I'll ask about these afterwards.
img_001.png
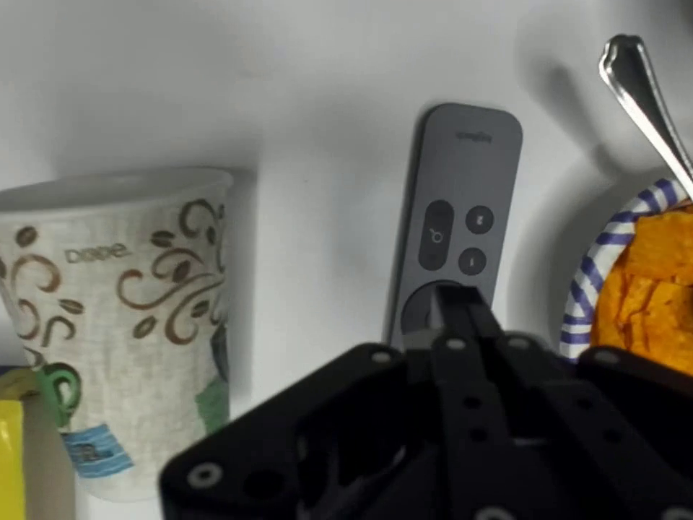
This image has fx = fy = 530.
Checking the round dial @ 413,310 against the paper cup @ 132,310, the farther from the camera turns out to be the round dial.
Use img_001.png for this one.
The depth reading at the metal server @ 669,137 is 8.2 in.
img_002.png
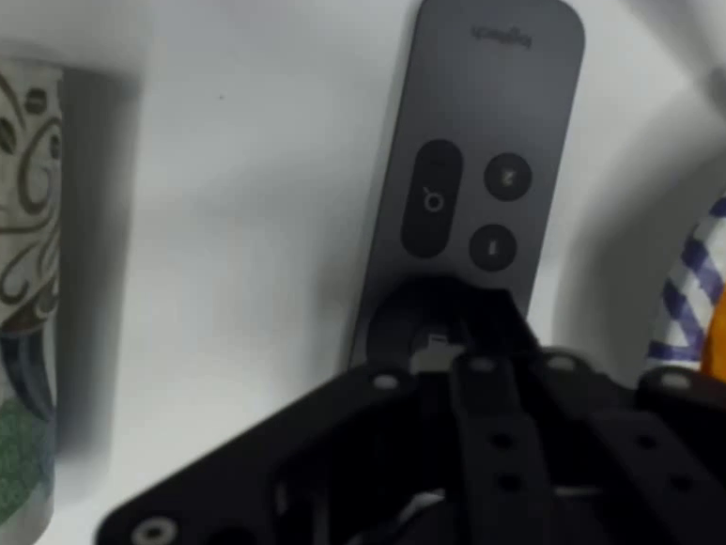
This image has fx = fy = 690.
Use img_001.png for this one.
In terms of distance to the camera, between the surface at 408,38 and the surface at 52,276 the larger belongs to the surface at 408,38.
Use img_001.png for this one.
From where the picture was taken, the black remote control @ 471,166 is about 9.4 in away.
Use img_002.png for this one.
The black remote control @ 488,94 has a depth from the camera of 7.3 in.
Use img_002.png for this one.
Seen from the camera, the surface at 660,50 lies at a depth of 7.6 in.
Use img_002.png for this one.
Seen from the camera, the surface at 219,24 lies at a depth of 7.3 in.
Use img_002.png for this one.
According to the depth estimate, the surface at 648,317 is 7.9 in from the camera.
